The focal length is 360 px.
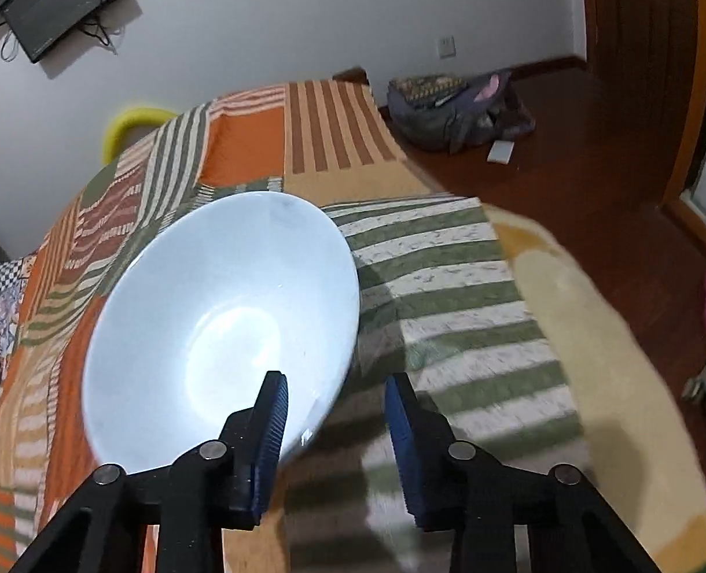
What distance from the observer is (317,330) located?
0.158 meters

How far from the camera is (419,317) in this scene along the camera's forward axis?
0.158 metres

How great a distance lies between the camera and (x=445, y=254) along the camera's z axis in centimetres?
18.0

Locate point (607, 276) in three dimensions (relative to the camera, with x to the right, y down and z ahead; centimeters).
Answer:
(68.0, -3.2, 77.6)

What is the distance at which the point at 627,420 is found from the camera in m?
0.125

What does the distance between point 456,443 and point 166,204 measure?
1.334ft

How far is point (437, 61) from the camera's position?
1.273 meters

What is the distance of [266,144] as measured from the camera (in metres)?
0.409

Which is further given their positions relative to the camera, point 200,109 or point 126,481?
point 200,109

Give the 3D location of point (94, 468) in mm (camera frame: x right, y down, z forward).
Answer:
(-149, 105, 147)

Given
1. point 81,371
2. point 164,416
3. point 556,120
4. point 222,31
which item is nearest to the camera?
point 164,416

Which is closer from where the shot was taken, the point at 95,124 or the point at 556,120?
the point at 95,124

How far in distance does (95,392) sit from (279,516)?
0.347ft

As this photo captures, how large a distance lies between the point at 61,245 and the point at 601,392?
73.7 centimetres

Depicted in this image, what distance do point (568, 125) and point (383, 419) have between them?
151.6cm

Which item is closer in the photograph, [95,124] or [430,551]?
[430,551]

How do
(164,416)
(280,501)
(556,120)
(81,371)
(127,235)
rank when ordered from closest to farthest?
(280,501) → (164,416) → (81,371) → (127,235) → (556,120)

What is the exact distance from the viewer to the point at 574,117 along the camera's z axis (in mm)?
1180

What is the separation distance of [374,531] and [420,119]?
1.216 m

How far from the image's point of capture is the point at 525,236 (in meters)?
0.200

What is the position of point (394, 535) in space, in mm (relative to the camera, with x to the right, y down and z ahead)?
(16, 88, 104)

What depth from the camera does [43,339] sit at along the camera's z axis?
1.032 ft

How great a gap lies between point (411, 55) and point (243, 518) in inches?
61.17
